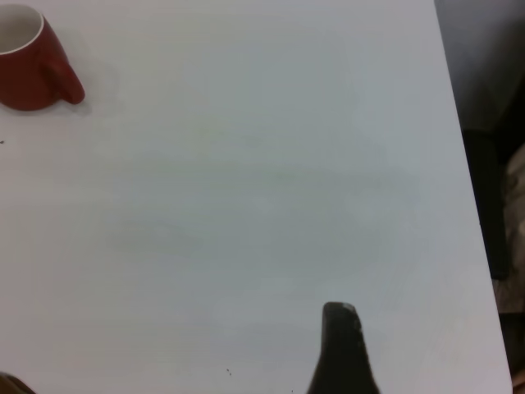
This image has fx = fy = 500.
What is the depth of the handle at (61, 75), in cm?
52.8
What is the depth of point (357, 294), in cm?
48.1
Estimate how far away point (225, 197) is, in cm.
52.9
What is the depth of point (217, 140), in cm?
56.4
